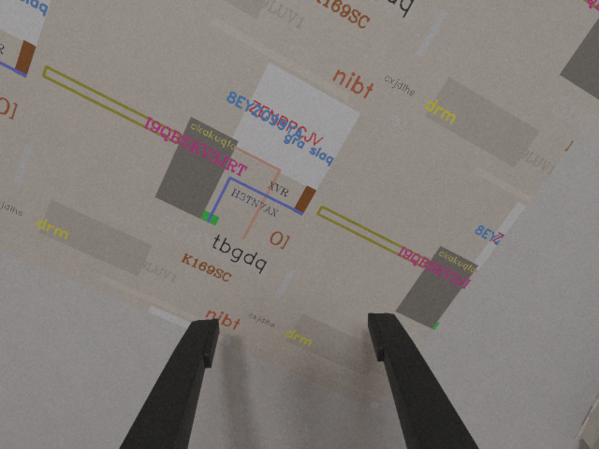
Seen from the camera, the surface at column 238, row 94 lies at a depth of 0.153 m.
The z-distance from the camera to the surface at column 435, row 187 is 0.166 m.
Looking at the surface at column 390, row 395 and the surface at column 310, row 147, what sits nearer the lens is the surface at column 310, row 147.
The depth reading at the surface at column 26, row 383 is 0.193 m.
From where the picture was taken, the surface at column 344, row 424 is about 0.204 m away.
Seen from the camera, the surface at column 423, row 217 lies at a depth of 0.170 m.
